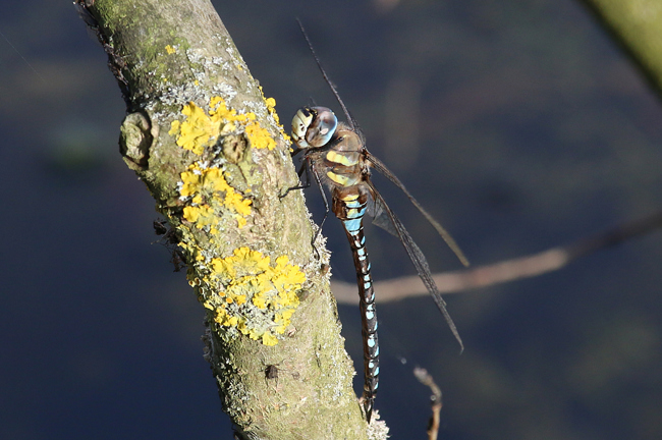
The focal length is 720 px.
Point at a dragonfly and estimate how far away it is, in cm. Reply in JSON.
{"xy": [357, 201], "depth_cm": 15.7}
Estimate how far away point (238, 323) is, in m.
0.11
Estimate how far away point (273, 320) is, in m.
0.11
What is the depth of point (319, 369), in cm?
11.9
